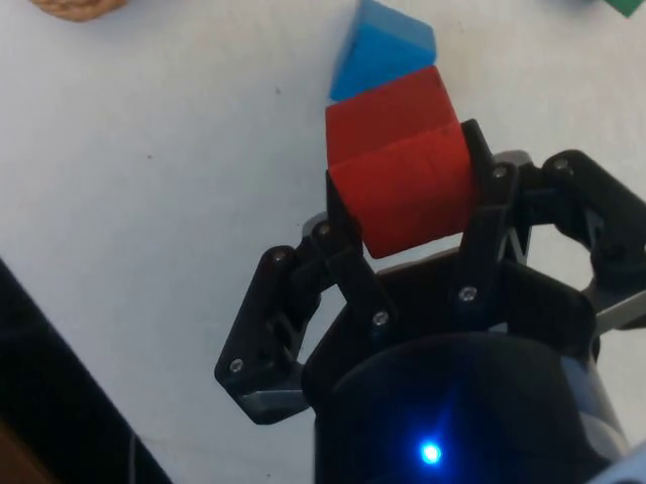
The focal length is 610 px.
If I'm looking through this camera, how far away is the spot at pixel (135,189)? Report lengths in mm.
482

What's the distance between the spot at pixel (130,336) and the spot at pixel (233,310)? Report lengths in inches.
4.4

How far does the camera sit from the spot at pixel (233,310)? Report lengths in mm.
550

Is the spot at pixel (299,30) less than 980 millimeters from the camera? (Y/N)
Y

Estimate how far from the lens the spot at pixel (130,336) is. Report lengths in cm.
58.3

